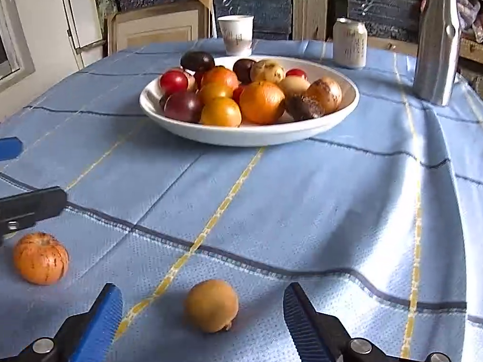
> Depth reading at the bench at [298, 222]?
20.3 centimetres
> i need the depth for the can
40.9 centimetres
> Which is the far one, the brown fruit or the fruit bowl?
the fruit bowl
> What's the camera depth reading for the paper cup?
50.4 centimetres
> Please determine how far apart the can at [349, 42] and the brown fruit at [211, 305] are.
50.6 centimetres
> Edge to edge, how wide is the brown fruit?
2.8 centimetres
